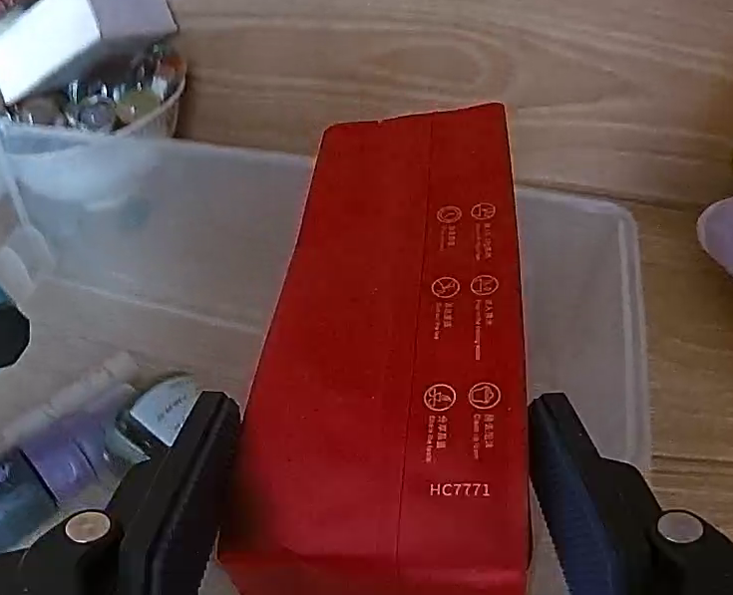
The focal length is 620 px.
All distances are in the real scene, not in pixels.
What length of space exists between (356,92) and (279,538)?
253 mm

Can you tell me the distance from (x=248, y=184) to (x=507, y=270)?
108 mm

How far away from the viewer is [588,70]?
265mm

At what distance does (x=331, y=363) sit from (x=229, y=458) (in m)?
0.027

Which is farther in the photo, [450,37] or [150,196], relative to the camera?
[450,37]

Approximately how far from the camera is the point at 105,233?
0.801 ft

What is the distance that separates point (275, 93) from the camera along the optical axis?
12.34 inches

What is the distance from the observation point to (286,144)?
13.08 inches

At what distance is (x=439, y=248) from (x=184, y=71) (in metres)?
0.215

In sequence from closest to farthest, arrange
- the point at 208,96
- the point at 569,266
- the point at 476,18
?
the point at 569,266, the point at 476,18, the point at 208,96

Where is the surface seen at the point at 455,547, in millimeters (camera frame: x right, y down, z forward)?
(14, 39, 91)

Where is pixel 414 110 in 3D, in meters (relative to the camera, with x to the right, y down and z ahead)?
(0.024, -0.095, 0.303)

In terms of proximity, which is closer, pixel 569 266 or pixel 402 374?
pixel 402 374

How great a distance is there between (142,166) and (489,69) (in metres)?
0.168

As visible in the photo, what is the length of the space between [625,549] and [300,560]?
0.050 metres

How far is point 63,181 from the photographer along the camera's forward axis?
0.231 m

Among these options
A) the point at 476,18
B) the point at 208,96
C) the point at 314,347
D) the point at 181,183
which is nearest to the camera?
the point at 314,347

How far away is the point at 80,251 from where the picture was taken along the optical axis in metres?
0.261

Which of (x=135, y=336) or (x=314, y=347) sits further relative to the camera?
(x=135, y=336)

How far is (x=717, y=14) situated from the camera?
0.226 meters

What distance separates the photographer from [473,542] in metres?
0.091

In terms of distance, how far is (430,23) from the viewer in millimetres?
270

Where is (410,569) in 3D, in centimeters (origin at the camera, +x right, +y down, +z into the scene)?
(0.7, 4.3, 9.0)
